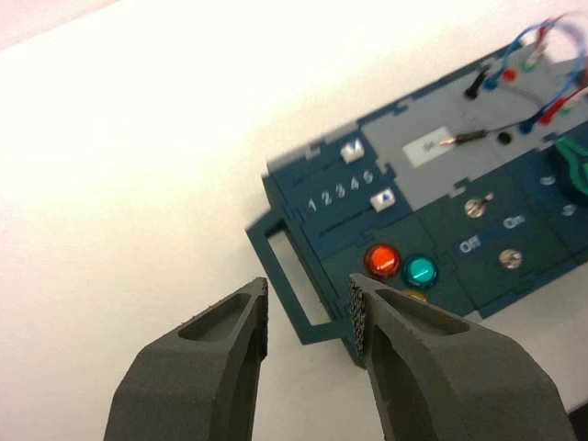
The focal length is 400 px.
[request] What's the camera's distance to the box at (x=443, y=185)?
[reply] approx. 37.9 centimetres
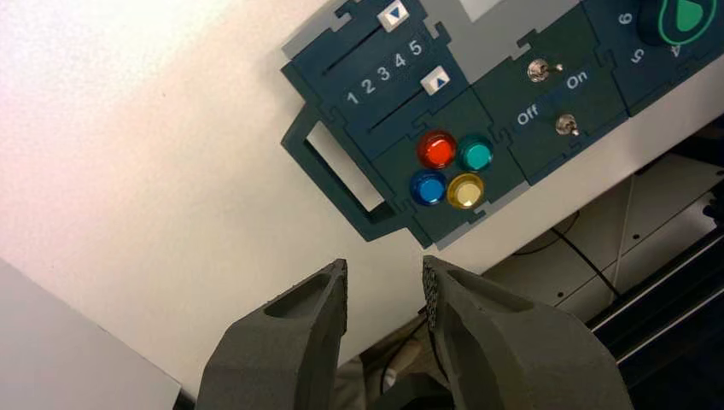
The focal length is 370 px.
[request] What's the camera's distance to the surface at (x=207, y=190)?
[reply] approx. 39.4 centimetres
